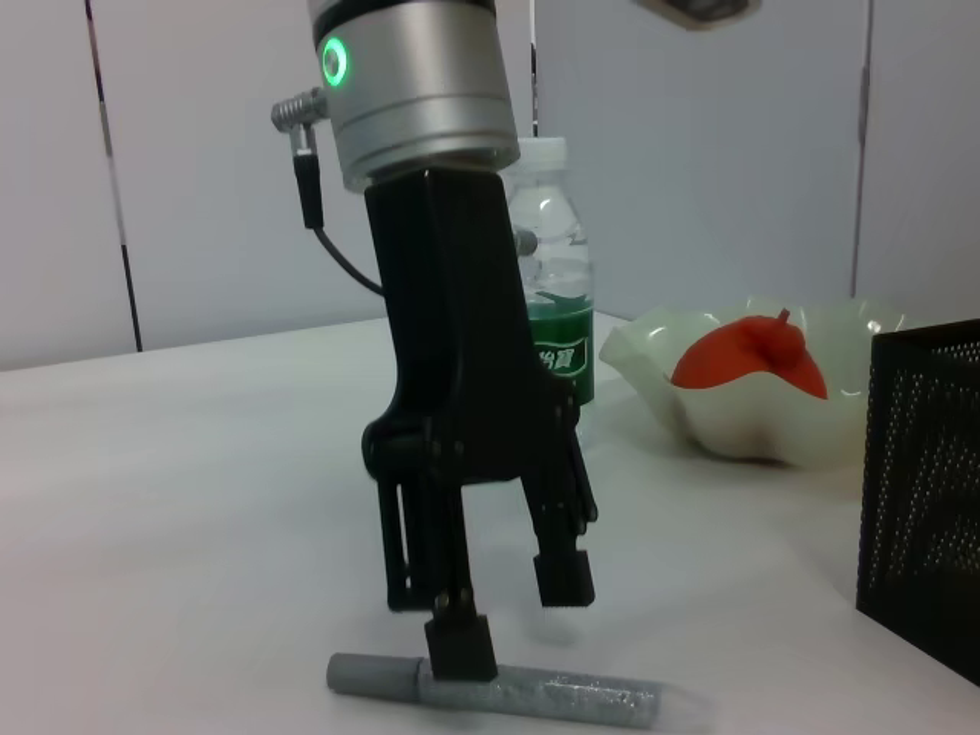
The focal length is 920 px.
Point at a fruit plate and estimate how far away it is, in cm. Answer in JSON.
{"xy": [757, 417], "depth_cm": 46.9}
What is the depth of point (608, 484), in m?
0.488
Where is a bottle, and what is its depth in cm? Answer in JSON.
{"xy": [556, 267], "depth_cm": 50.3}
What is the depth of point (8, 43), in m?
0.743
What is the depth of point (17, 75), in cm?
75.2
